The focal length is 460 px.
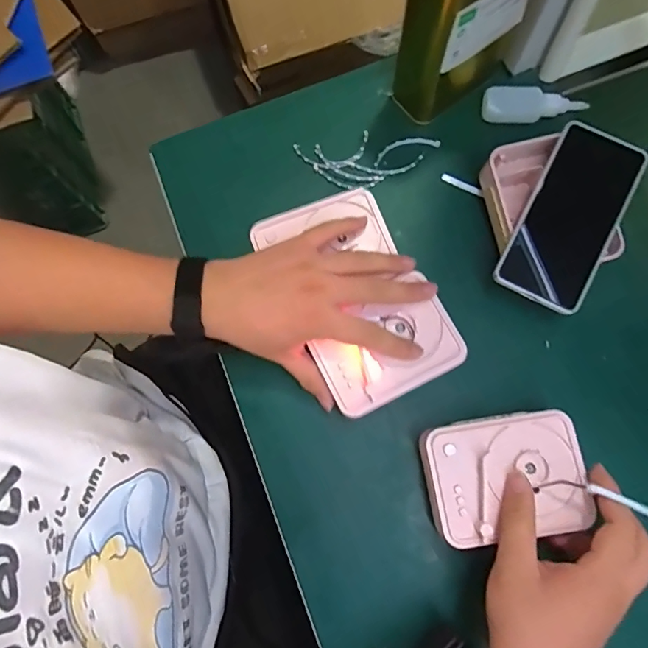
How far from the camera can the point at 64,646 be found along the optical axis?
9.90 inches

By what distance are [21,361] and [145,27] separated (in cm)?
134.3

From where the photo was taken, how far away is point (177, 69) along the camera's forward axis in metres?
1.42

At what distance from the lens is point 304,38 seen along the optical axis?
3.489 feet

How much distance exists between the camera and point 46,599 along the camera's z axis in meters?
0.26

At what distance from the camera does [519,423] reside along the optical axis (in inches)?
15.58

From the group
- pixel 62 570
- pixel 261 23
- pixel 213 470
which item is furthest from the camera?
pixel 261 23

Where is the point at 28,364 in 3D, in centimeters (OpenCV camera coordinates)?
(-20.7, 2.8, 32.4)

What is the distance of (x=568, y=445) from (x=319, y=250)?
267 millimetres

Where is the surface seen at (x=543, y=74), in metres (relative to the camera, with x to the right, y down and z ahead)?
(0.235, -0.268, 0.496)

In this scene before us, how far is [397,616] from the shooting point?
40.2cm

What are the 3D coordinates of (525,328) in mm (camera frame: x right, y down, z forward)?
(215, 5, 493)

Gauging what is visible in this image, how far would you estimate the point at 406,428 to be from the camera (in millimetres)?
439

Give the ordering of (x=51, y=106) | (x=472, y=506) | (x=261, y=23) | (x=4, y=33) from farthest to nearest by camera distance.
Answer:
(x=51, y=106) → (x=261, y=23) → (x=4, y=33) → (x=472, y=506)

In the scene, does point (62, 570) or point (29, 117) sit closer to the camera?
point (62, 570)

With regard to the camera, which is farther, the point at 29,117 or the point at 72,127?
the point at 72,127

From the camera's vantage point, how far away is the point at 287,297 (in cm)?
38.1

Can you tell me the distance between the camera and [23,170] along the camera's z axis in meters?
1.01

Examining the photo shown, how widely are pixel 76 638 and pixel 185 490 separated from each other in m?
0.16

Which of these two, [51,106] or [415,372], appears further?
[51,106]

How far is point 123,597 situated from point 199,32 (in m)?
1.50

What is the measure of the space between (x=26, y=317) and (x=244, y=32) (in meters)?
0.91

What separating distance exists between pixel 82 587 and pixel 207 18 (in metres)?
1.48
